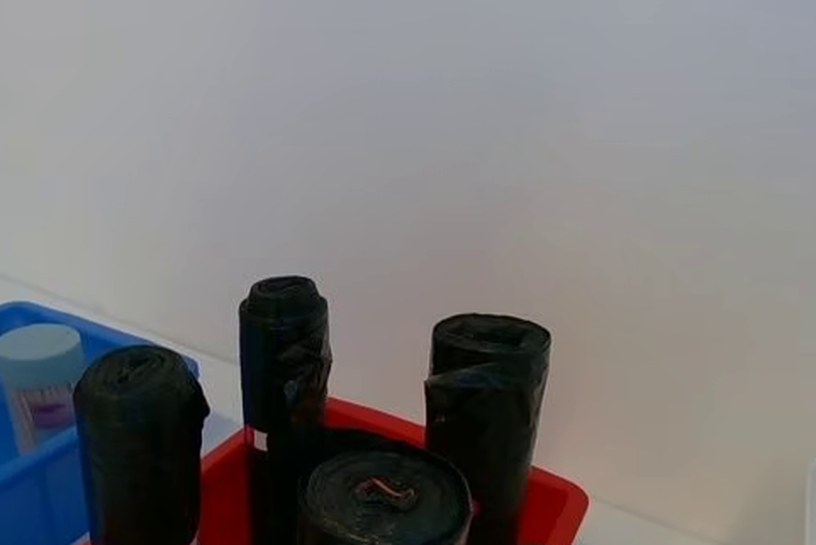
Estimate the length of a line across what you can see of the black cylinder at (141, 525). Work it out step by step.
Real span: about 3.8 cm
Endpoints: (89, 532), (199, 519)
Span in the image = sqrt((199 - 89)^2 + (532 - 519)^2) = 111 px
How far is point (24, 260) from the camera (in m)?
0.67
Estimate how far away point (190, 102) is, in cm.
48.3
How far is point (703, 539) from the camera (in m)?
0.41
